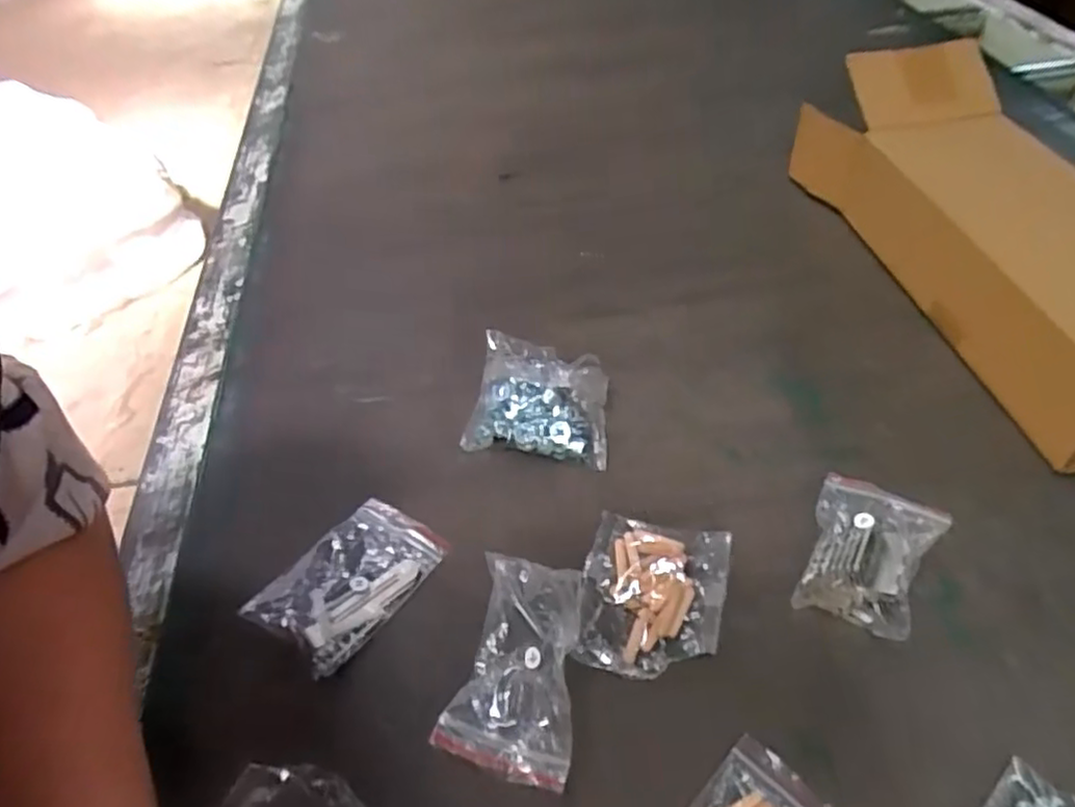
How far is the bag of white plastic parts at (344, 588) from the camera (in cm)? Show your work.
Edges: (286, 638), (408, 515)
Real size ≈ 10.0 cm
Size in the image = √((408 − 286)² + (638 − 515)²) = 173 px
Focal length ≈ 700 px
Depth = focal length × real size / size in the image = 700 × 10.0 / 173 = 40.5 cm
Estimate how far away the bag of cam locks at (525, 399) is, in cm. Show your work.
Edges: (463, 431), (607, 453)
Real size ≈ 10.0 cm
Size in the image = √((607 − 463)² + (453 − 431)²) = 146 px
Depth = focal length × real size / size in the image = 700 × 10.0 / 146 = 47.9 cm
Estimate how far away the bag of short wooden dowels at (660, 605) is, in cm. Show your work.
Edges: (663, 526), (638, 678)
Real size ≈ 8.5 cm
Size in the image = √((663 − 638)² + (678 − 526)²) = 154 px
Depth = focal length × real size / size in the image = 700 × 8.5 / 154 = 38.6 cm
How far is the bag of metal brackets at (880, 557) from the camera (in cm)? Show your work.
Edges: (890, 493), (847, 621)
Real size ≈ 7.5 cm
Size in the image = √((890 − 847)² + (621 − 493)²) = 135 px
Depth = focal length × real size / size in the image = 700 × 7.5 / 135 = 38.9 cm
